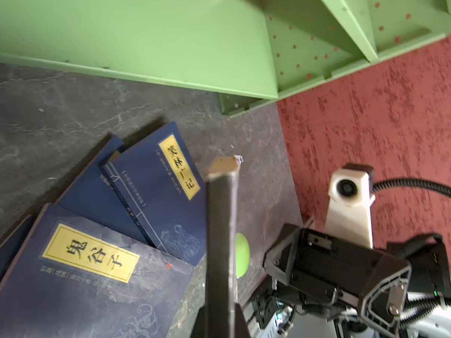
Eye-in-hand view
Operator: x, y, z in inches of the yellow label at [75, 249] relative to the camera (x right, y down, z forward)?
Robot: (-5.5, 2.7, 9.7)
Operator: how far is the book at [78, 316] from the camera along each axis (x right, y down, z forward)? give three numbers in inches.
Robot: (-5.4, 5.0, 9.6)
